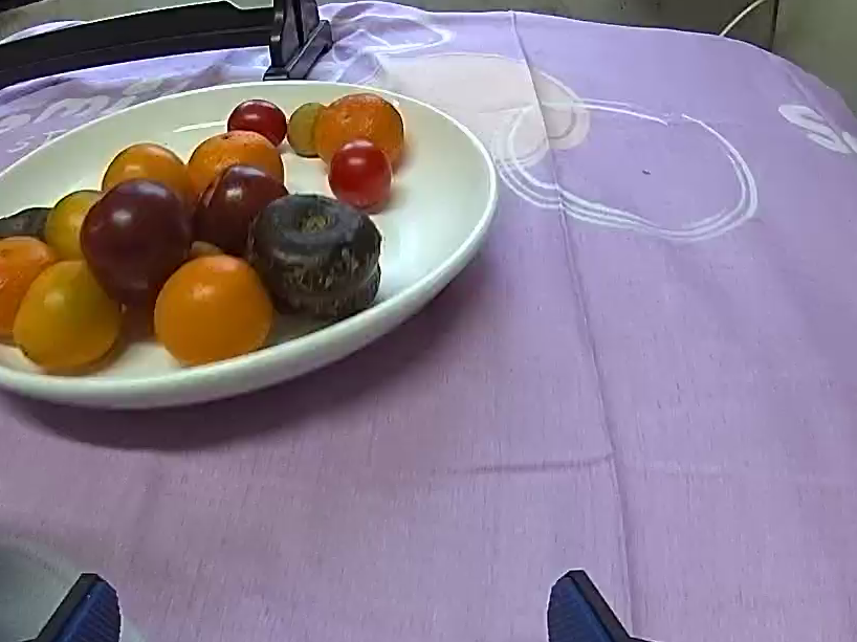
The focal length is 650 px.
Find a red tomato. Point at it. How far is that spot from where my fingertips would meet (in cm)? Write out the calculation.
Where the fingertips would meet: pixel (341, 587), depth ~ 12.9 cm
Red tomato: pixel (358, 176), depth ~ 27.4 cm
Ahead = object depth - fingertip depth = 27.4 - 12.9 = 14.5 cm
Right of the fingertips ~ 0.9 cm
Down from the fingertips ~ -14.0 cm
Straight-line distance = sqrt(ahead**2 + right**2 + down**2) = sqrt(14.5**2 + 0.9**2 + (-14.0)**2) = 20.2 cm
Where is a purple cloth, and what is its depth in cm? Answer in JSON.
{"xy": [719, 374], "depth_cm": 20.5}
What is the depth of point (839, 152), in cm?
30.3
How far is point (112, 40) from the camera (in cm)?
44.0
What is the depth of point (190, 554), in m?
0.182
